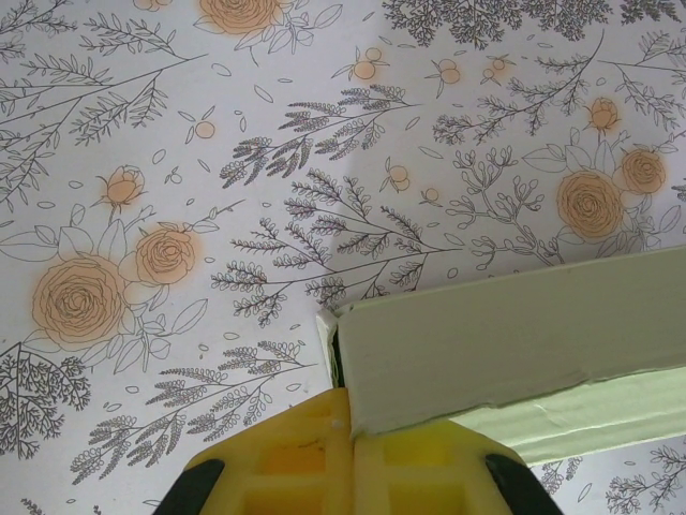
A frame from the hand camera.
So how far away from us is the spot at pixel (373, 206) in this picture?
[A] 33.1 cm
[B] 21.1 cm
[C] 13.5 cm
[D] 51.9 cm

[B] 21.1 cm

How far is the spot at pixel (107, 247) from me, looking through this camera?
[A] 19.2 cm
[B] 11.3 cm
[C] 6.6 cm

[A] 19.2 cm

Please verify whether the lens is less than 40 cm from the spot at pixel (336, 93).
[A] No
[B] Yes

[B] Yes

Say the depth of the spot at pixel (49, 65).
[A] 4.7 cm
[B] 20.2 cm
[C] 2.3 cm
[D] 9.8 cm

[B] 20.2 cm

How far back from the lens is the spot at pixel (326, 239)?
[A] 44.8 cm
[B] 97.8 cm
[C] 20.5 cm

[C] 20.5 cm

farther from camera: the spot at pixel (327, 38) than the spot at pixel (244, 335)?
[A] Yes
[B] No

[A] Yes

Find the real distance, not the image one, between the spot at pixel (107, 247) and the spot at pixel (336, 93).
[A] 13.5 cm
[B] 23.5 cm
[C] 7.8 cm

[A] 13.5 cm

